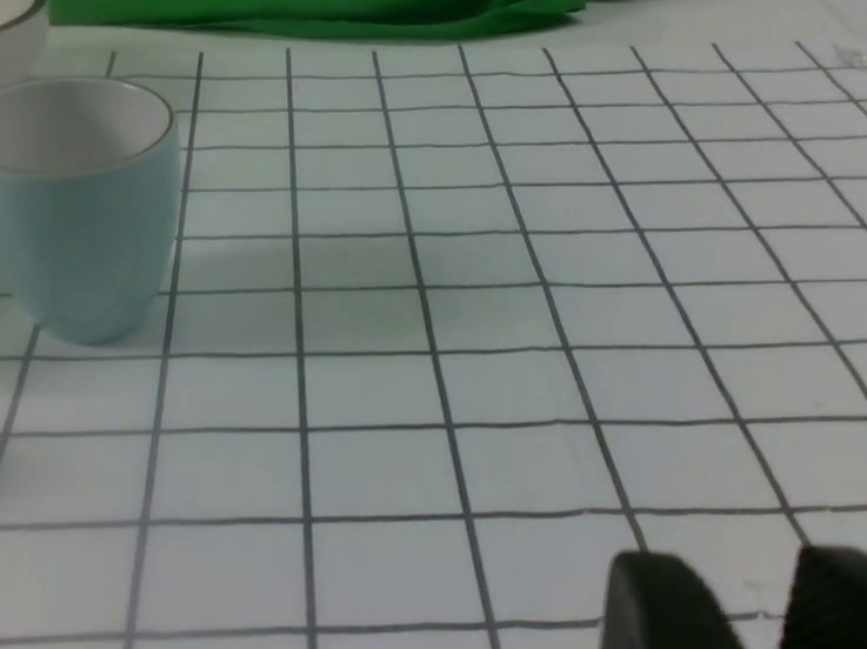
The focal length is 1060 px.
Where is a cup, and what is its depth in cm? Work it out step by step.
Location: (65, 140)
Edges: (57, 79), (86, 343)
Apparent span = sqrt((86 - 57)^2 + (343 - 79)^2) = 266 px
True span ≈ 9.3 cm
Depth = focal length * true span / apparent span = 1060 * 9.3 / 266 = 37.1 cm
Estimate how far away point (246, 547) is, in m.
0.30
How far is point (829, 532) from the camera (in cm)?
31.1
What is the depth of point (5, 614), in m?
0.29
